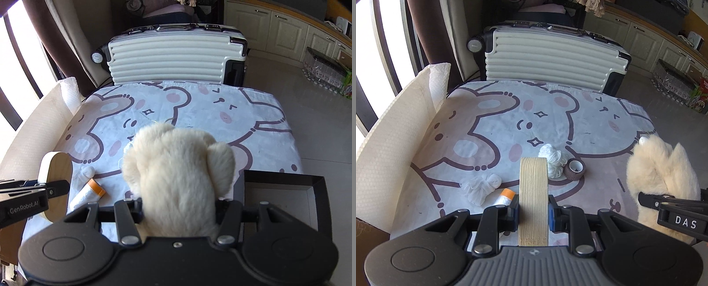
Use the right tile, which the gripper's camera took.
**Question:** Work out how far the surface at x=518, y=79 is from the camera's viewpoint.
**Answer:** around 553 millimeters

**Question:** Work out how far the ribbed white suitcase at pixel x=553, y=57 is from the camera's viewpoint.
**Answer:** around 486 millimeters

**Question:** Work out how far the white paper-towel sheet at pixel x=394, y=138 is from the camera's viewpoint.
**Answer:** around 269 millimeters

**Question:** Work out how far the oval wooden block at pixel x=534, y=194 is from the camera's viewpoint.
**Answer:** around 124 millimeters

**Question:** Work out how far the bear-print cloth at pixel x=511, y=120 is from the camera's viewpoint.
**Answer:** around 441 millimeters

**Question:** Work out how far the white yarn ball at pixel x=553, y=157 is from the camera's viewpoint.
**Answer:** around 315 millimeters

